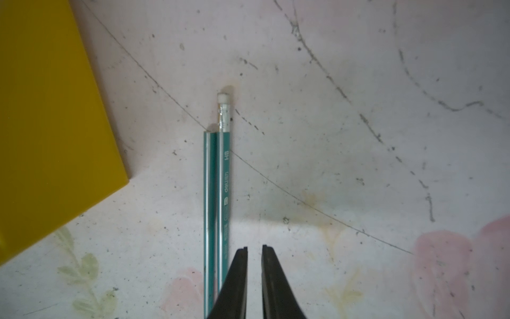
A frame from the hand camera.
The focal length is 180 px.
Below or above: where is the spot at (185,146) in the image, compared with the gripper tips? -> above
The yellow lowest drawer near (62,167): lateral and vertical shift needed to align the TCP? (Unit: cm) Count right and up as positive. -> -8.4, 4.9
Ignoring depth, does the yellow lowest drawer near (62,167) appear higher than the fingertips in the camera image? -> yes
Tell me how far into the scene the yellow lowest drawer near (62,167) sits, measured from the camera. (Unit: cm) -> 7.8
